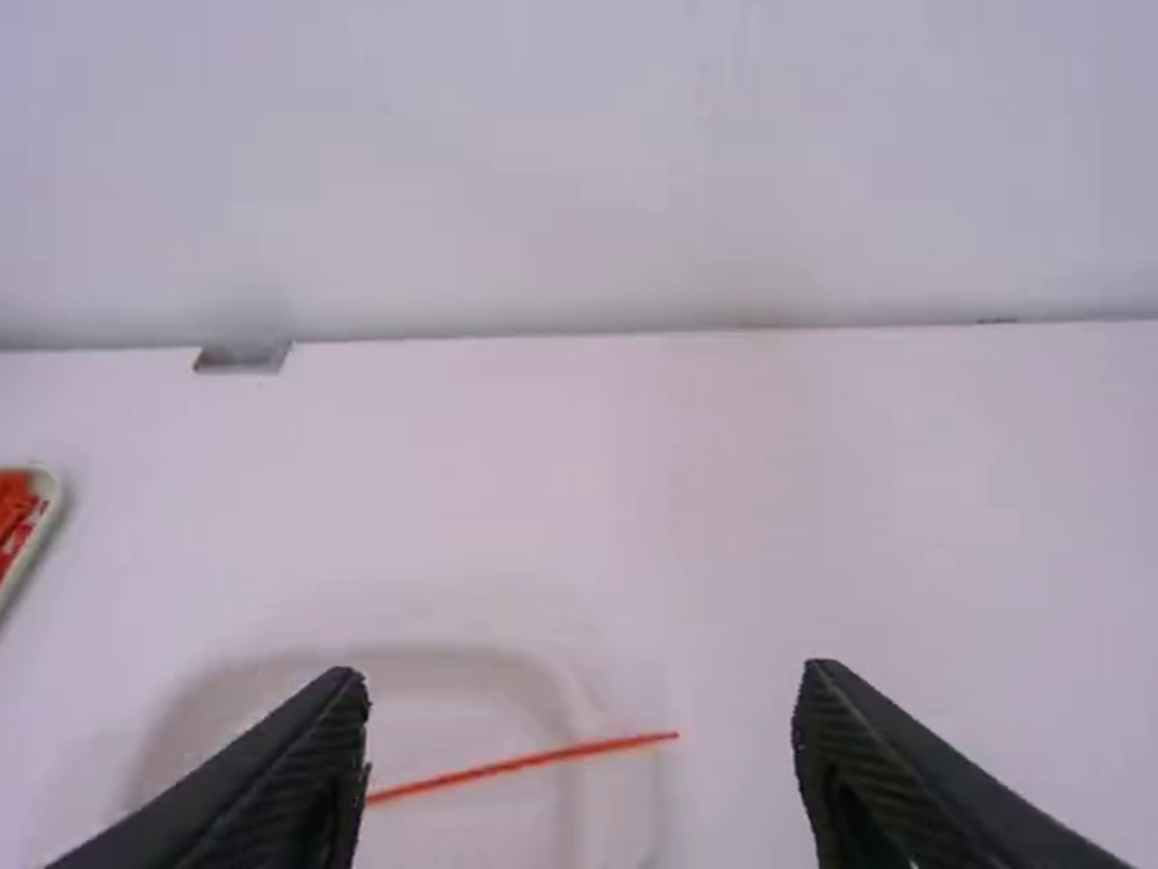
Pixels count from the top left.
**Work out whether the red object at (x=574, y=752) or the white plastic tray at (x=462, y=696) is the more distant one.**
The white plastic tray

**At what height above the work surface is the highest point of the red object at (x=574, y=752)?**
Roughly 3.9 cm

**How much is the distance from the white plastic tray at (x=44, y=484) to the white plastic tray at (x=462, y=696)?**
Roughly 30.3 cm

